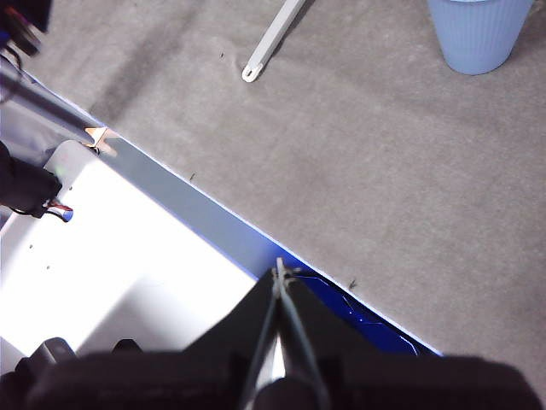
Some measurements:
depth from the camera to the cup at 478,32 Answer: 27.8 cm.
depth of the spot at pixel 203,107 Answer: 45.0 cm.
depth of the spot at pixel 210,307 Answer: 37.7 cm.
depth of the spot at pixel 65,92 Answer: 55.9 cm.
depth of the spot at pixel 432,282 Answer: 30.6 cm.
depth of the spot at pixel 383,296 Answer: 31.8 cm.
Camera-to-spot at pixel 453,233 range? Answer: 31.0 cm.
